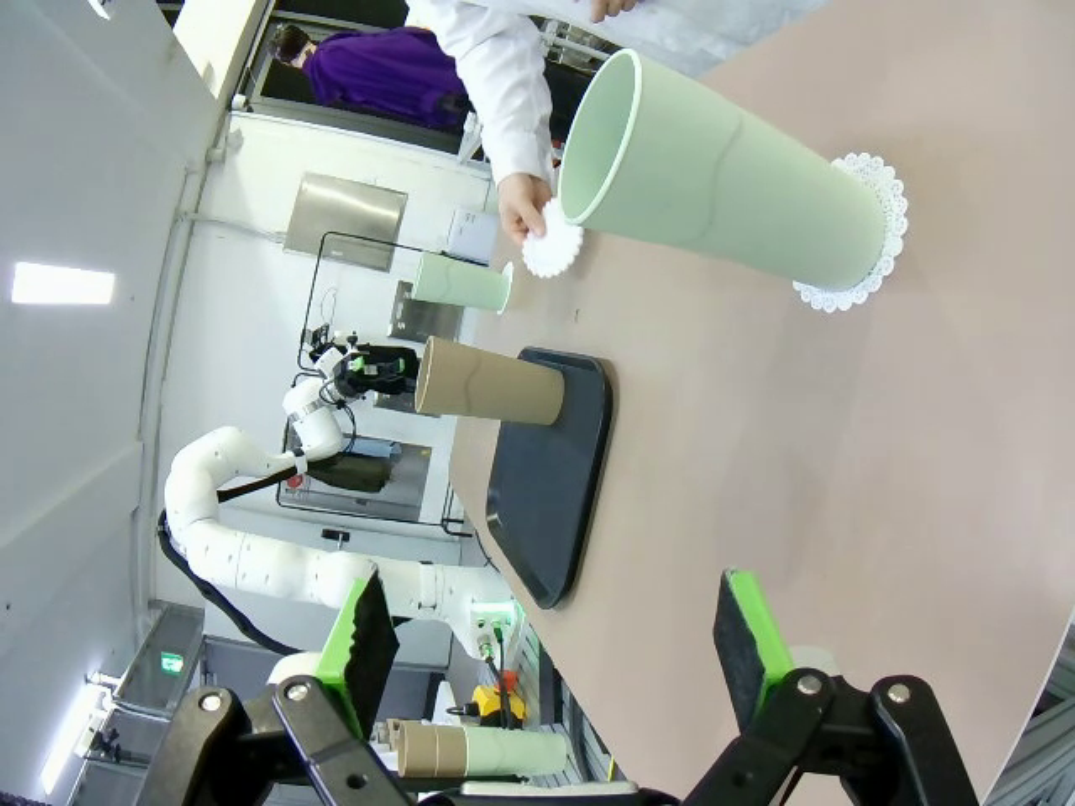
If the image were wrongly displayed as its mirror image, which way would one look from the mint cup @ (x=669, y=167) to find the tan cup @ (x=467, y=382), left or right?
right

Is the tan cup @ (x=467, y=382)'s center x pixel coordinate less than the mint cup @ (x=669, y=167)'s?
yes

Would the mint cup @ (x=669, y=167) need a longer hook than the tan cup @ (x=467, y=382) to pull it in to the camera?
no

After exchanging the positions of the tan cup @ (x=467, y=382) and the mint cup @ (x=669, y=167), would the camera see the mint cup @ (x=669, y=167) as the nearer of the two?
no

